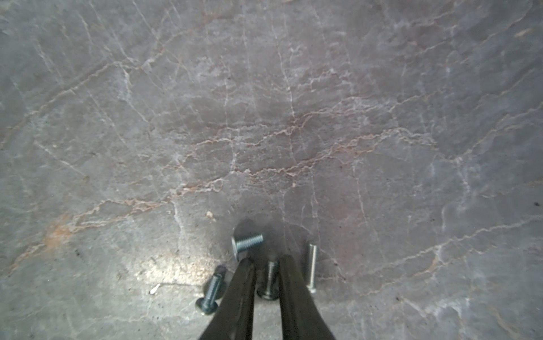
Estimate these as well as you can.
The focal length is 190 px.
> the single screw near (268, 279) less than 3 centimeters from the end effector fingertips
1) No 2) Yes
2) Yes
